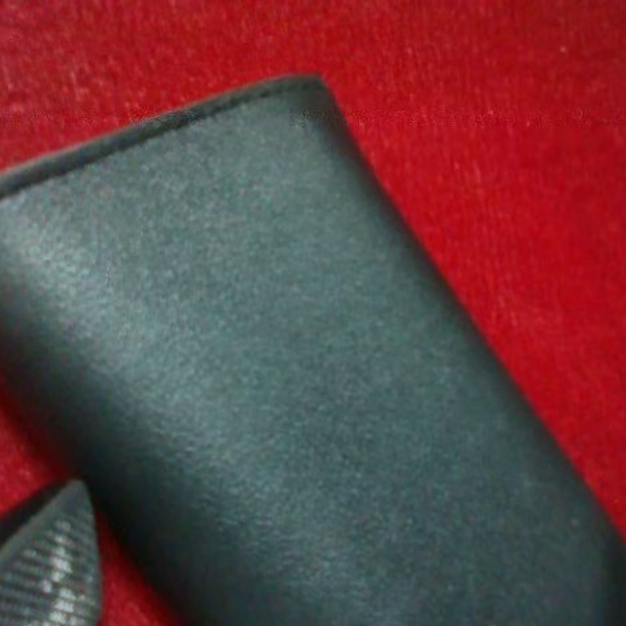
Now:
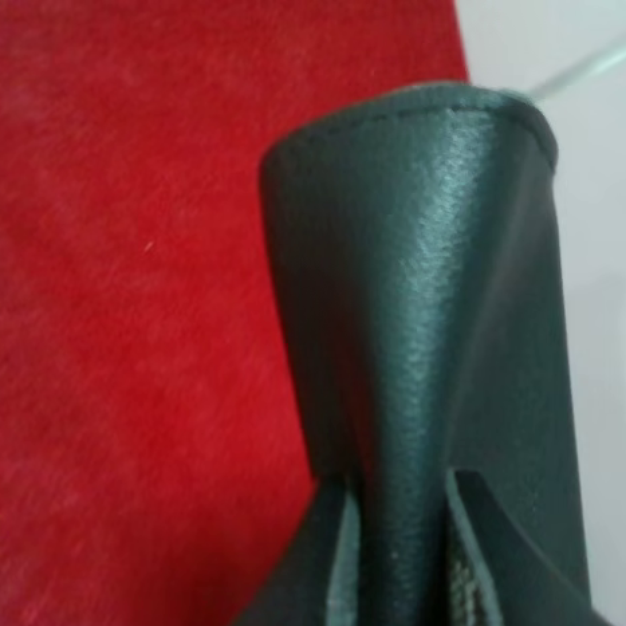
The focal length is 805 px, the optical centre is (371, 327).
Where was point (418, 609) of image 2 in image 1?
moved
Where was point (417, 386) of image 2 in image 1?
moved
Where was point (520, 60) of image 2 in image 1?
out of view
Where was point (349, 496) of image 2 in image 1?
on the gripper
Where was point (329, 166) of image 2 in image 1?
moved
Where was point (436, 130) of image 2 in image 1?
moved
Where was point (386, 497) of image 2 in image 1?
moved
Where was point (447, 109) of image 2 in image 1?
moved
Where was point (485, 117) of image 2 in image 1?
moved
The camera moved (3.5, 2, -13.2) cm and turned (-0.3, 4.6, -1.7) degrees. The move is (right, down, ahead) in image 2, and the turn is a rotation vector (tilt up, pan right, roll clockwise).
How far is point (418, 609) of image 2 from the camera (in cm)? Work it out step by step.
Same point in image 1: it moved, so can't triangulate
Estimated depth: about 10.3 cm
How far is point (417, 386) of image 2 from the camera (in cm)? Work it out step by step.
Same point in image 1: it moved, so can't triangulate
Estimated depth: about 10.7 cm
